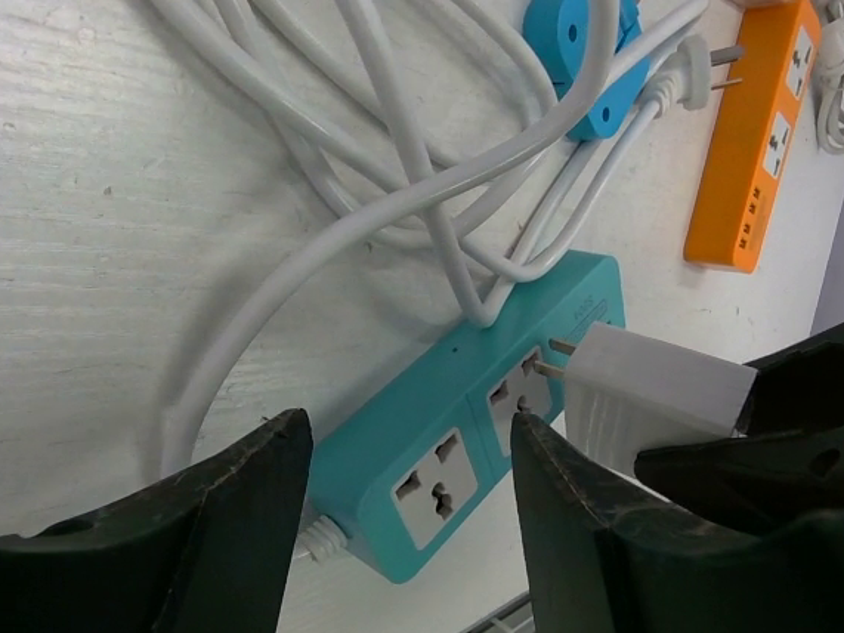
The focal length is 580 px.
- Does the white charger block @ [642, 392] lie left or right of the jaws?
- Right
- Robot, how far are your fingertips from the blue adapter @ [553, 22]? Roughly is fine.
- 16 centimeters
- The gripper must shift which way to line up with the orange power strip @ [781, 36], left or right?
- Right
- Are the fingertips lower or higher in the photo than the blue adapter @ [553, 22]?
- Lower
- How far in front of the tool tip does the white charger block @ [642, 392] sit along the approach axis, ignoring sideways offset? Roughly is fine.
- 3 centimeters
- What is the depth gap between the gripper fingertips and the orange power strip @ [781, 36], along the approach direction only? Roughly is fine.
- 28 centimeters
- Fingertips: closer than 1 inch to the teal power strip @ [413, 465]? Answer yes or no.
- No
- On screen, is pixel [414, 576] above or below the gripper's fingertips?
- Below
